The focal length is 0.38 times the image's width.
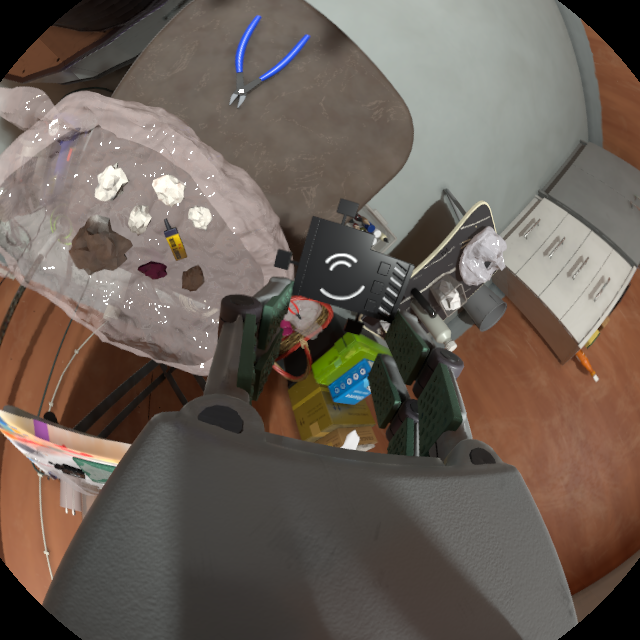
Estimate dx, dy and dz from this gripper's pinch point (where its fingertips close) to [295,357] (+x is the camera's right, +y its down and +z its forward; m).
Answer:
(-0.125, 0.165, 1.009)

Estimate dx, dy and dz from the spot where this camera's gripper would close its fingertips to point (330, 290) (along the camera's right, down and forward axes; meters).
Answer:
(-0.002, -0.030, 0.002)

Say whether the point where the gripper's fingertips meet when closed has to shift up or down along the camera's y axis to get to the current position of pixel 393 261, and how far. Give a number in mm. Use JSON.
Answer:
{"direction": "up", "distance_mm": 46}

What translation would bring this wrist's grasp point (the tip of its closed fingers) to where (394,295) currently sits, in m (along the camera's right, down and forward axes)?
(0.034, -0.028, 0.001)

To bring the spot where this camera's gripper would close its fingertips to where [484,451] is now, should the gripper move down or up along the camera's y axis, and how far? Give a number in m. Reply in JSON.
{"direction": "down", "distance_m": 0.017}

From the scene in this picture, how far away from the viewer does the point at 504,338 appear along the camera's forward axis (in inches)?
49.20

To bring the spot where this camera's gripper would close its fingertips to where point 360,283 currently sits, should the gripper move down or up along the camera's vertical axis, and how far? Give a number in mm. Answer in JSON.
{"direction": "up", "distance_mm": 34}

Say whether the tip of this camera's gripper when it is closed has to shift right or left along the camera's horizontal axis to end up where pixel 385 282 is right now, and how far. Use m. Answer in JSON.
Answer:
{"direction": "right", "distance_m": 0.028}

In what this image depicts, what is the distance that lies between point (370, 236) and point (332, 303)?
0.042 meters

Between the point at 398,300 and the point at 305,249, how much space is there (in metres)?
0.058

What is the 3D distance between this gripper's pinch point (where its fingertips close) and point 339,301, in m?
0.025

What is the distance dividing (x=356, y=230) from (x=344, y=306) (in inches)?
1.66

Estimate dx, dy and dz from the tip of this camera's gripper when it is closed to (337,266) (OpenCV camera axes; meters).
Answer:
(0.002, -0.043, -0.003)

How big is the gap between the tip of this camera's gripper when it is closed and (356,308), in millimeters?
25

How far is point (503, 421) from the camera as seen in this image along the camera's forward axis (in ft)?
3.548

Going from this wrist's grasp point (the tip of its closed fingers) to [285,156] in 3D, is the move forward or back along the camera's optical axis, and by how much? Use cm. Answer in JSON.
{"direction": "forward", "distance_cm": 12.1}

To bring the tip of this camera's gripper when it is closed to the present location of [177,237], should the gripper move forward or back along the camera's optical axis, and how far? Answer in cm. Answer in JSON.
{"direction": "forward", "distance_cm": 14.3}

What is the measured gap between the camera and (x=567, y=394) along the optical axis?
2.709 ft

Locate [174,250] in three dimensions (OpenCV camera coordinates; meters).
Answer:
(-0.202, -0.097, 0.282)

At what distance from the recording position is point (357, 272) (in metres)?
0.125
